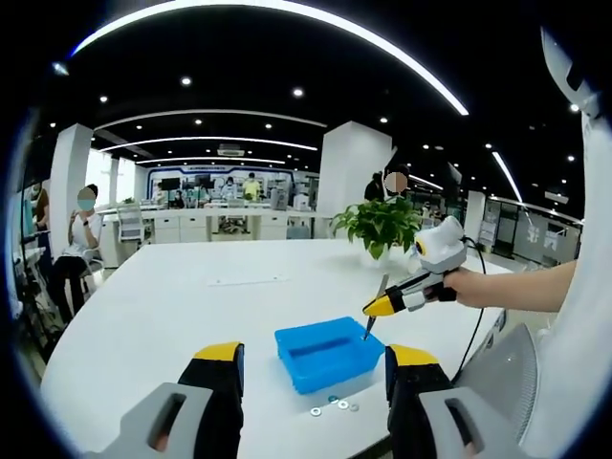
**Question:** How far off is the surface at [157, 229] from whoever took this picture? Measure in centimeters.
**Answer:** The surface at [157, 229] sits about 201.7 centimeters away.

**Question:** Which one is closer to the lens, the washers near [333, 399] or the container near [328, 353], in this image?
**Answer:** The washers is closer to the camera.

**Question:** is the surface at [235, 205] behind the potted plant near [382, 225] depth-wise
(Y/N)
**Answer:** Y.

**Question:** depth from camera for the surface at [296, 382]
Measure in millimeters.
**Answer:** Around 246 millimeters.

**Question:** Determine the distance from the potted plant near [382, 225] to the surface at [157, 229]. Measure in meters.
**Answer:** It's about 2.670 meters.

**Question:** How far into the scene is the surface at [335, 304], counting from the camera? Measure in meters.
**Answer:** It's roughly 0.557 meters from the lens.

